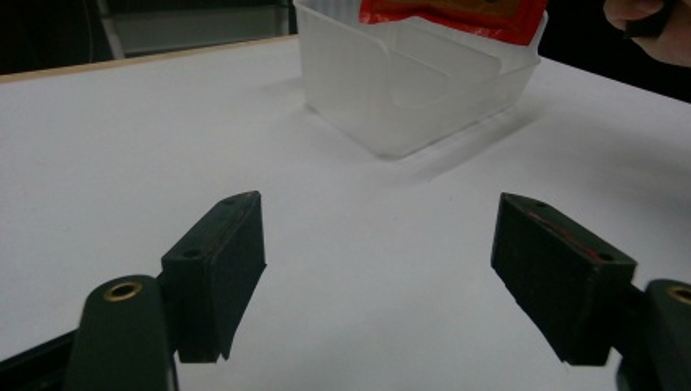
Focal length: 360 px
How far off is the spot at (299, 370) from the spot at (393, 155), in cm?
Around 18.5 centimeters, point to point.
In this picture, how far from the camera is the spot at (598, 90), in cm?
45.5 centimeters.
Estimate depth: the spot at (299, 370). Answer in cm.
16.1 centimeters or so.
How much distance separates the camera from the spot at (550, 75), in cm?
Estimated at 48.0 centimeters.
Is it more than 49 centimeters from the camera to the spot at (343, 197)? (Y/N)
N.
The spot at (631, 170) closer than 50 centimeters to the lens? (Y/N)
Y.
